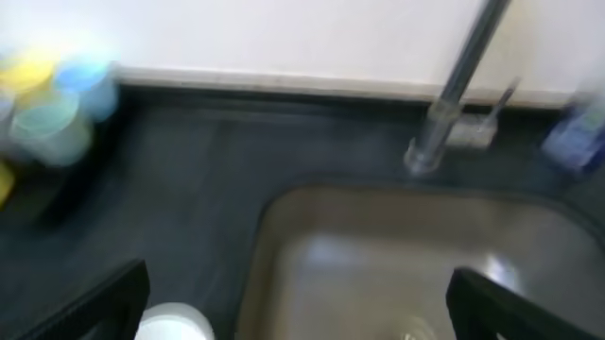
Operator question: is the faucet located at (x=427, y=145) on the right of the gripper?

Yep.

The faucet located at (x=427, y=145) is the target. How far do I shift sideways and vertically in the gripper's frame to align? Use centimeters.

16.5 right, 9.2 down

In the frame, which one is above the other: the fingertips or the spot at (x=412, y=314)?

The fingertips.

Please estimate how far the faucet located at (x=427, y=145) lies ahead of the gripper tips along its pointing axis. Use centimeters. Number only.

31.5

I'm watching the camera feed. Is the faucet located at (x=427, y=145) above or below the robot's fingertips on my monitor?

Above.

